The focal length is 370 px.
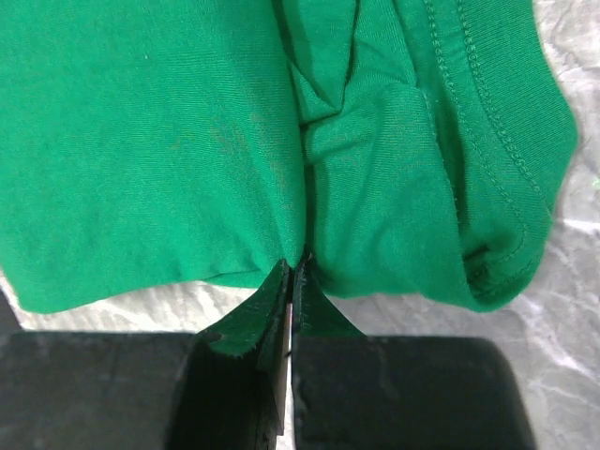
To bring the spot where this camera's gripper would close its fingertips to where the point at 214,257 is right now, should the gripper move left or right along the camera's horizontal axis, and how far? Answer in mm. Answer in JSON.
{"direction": "left", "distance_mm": 34}

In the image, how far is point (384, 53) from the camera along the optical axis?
10.7cm

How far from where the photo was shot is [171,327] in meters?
0.21

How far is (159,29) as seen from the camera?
0.402 feet

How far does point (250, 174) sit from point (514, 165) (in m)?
0.08

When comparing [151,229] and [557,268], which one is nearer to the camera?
[557,268]

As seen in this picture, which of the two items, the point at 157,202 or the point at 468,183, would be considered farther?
the point at 157,202

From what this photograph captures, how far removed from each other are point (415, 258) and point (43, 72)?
0.532 feet

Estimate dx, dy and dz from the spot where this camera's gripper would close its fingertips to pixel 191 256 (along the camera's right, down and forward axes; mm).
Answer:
(-45, -4, 10)

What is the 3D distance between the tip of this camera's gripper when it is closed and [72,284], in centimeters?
11.4

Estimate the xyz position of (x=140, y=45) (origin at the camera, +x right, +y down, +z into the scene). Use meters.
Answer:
(-0.059, -0.063, 0.129)

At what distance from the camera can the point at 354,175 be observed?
0.403ft

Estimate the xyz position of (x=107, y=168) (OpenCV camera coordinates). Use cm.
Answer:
(-8.4, -2.3, 15.4)

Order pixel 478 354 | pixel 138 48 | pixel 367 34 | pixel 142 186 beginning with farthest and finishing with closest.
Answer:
1. pixel 142 186
2. pixel 138 48
3. pixel 367 34
4. pixel 478 354

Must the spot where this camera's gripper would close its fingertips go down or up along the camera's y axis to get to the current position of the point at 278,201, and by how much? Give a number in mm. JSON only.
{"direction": "up", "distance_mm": 26}

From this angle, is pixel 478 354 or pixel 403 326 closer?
pixel 478 354

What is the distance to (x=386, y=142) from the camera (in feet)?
0.37

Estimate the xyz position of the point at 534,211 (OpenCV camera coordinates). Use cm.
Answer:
(6.6, -0.3, 10.5)

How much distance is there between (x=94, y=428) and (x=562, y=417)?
158mm

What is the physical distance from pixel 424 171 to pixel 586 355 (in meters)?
0.08

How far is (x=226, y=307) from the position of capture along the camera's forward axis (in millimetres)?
183

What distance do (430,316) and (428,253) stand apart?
3.2 centimetres

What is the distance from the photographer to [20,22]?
14.2 centimetres

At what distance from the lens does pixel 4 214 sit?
175 mm

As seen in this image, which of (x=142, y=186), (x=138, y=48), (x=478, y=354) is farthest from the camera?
(x=142, y=186)

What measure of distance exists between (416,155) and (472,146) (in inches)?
0.62

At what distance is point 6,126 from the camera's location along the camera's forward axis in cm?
16.3
